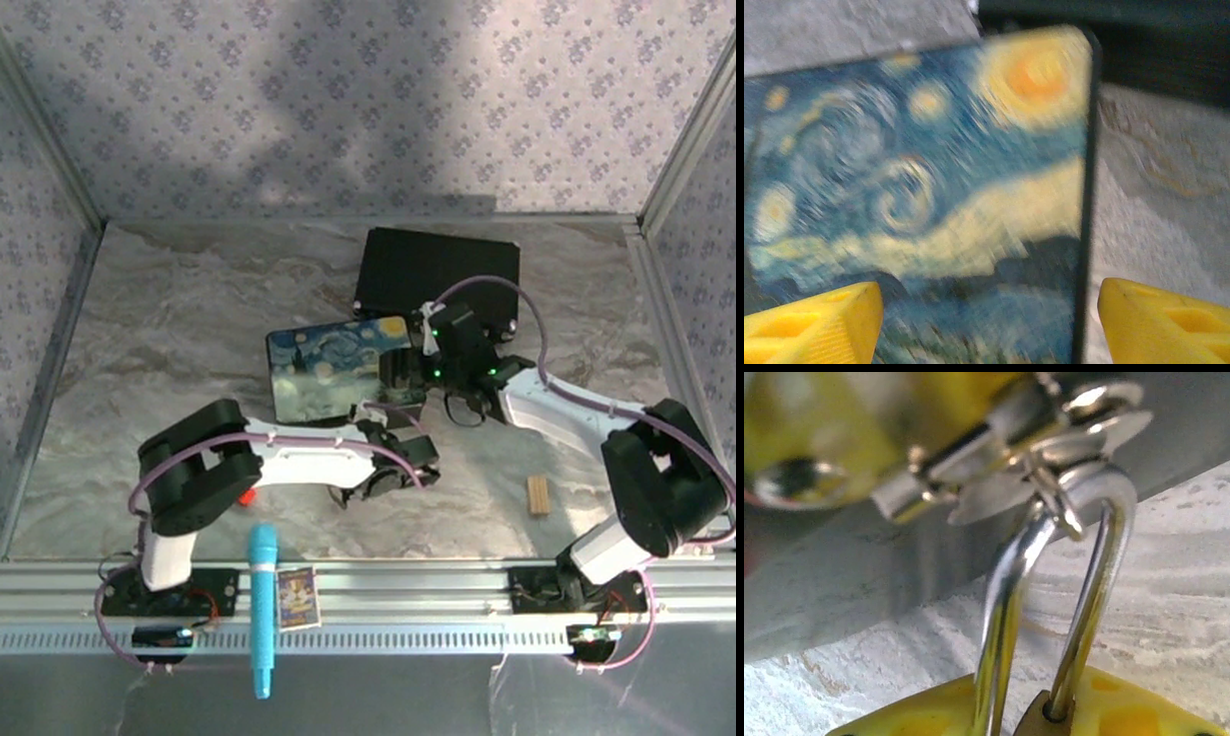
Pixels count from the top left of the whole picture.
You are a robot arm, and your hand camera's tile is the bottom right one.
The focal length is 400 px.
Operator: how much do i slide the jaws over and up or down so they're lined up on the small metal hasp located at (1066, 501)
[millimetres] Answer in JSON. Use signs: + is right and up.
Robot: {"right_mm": 6, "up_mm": 53}
